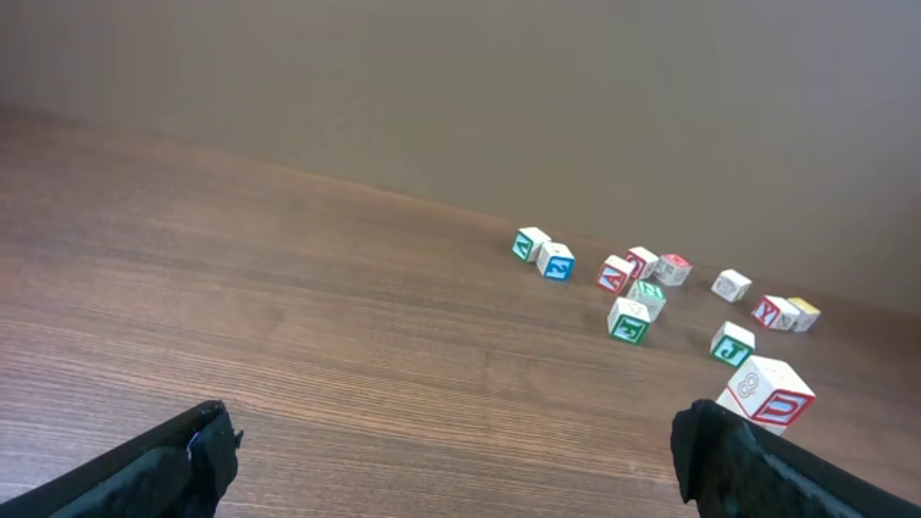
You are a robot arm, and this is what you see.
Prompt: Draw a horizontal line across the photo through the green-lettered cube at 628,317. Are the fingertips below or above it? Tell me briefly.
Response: In the photo, the fingertips are below the green-lettered cube at 628,317.

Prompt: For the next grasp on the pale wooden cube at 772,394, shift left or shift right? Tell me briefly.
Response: From what I can see, right.

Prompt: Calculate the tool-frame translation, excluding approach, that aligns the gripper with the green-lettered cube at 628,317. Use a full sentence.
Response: It's 15.7 centimeters right and 17.4 centimeters down in the gripper's frame.

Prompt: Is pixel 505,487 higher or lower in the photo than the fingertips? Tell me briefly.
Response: Pixel 505,487 is lower in the photo.

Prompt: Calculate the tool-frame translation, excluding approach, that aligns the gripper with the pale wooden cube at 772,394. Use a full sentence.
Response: It's 19.6 centimeters right and 13.4 centimeters down in the gripper's frame.

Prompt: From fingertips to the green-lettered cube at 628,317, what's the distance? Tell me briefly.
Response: Roughly 38.6 centimeters.

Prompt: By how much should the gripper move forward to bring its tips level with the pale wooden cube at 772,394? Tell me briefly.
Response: I'd say 15.5 centimeters.

